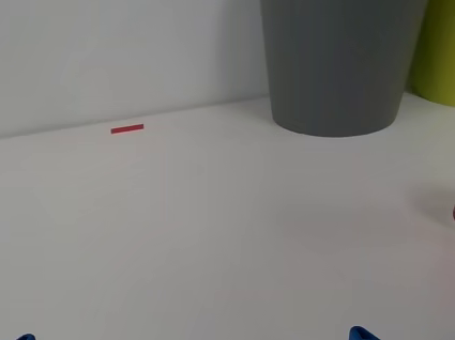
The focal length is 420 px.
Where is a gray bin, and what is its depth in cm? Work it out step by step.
Location: (343, 9)
Endpoints: (263, 24), (425, 7)
Span in the image = √((425 − 263)² + (24 − 7)²) = 163 px
True span ≈ 16.7 cm
Depth = focal length × true span ÷ span in the image = 420 × 16.7 ÷ 163 = 43.0 cm
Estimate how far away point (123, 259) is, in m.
0.345
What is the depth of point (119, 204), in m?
0.421
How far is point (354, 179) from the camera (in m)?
0.413
